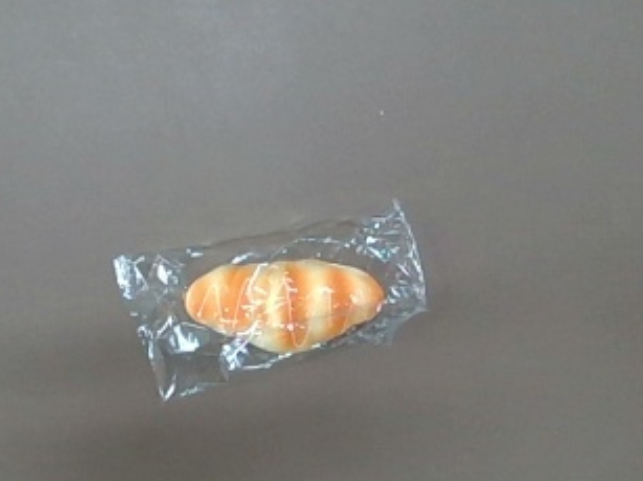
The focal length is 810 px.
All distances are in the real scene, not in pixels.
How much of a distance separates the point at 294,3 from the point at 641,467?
421 mm

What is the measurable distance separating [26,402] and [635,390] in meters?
0.442

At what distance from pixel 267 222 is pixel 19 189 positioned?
0.173 m

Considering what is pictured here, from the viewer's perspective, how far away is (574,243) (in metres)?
0.602

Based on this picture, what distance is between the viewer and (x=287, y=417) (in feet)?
1.922

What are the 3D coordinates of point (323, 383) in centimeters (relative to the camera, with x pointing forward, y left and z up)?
(58.7, 0.0, -10.3)

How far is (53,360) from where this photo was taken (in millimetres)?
557

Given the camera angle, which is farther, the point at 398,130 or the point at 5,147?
the point at 398,130

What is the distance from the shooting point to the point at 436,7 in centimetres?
56.8

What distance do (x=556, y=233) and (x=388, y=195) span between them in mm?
122

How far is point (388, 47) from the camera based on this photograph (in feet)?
1.857

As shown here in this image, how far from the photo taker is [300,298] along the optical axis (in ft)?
1.806

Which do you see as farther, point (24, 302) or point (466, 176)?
point (466, 176)

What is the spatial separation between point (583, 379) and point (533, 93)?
0.686 ft

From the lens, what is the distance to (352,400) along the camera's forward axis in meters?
0.591

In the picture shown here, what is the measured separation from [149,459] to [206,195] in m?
0.196

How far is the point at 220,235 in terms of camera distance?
1.850 ft

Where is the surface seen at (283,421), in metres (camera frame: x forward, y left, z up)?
(0.586, 0.028, -0.131)

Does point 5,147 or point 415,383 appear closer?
point 5,147

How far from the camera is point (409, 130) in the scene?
22.63 inches

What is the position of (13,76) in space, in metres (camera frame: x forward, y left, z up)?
(0.531, 0.208, 0.112)
